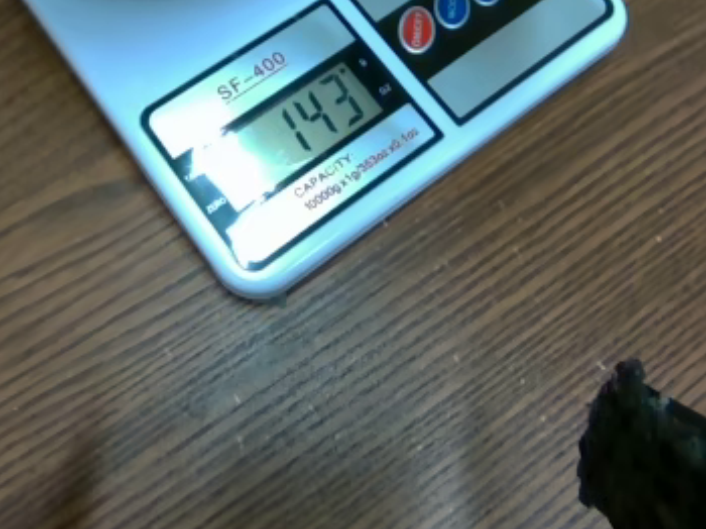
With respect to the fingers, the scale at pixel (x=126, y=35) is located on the left.
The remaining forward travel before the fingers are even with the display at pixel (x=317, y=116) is 10.3 centimetres.
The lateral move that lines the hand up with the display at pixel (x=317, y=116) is 0.8 centimetres to the right.
